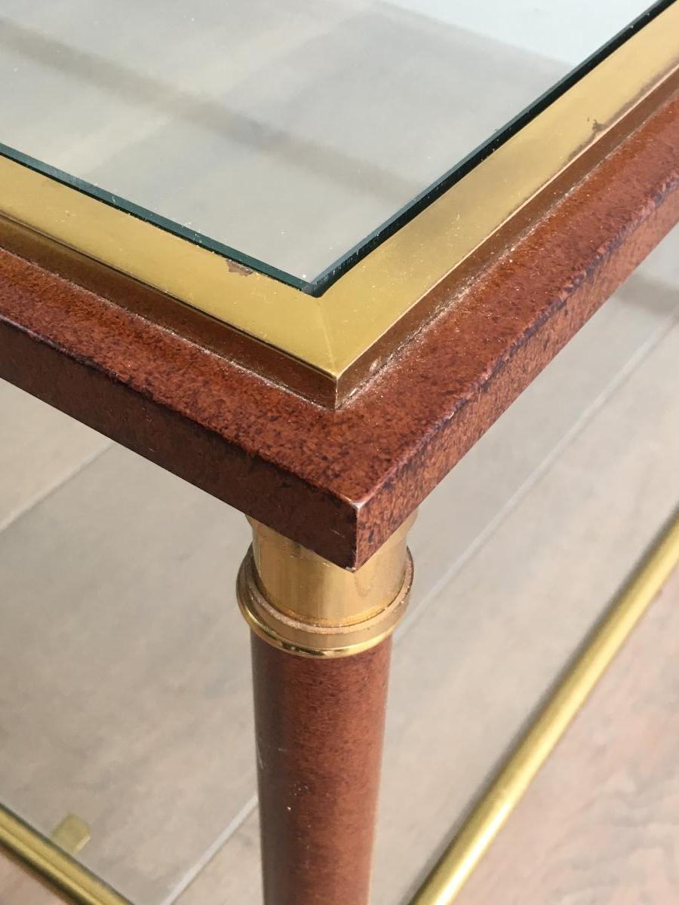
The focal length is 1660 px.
Find the distance between the brass ferrule ring at 317,632 and the camera. In cm, please. No need to be exact. -> Approximately 36 cm.
Depth to the spot at 335,753, please. In cm, please. No need to be exact. -> Approximately 39 cm.
30 cm: is the spot at 401,212 farther than that from the camera? Yes or no? -> Yes.
From the spot at 379,402, how far is the brass ferrule ring at 317,632 (cm)? No need to be exact. -> Approximately 6 cm.
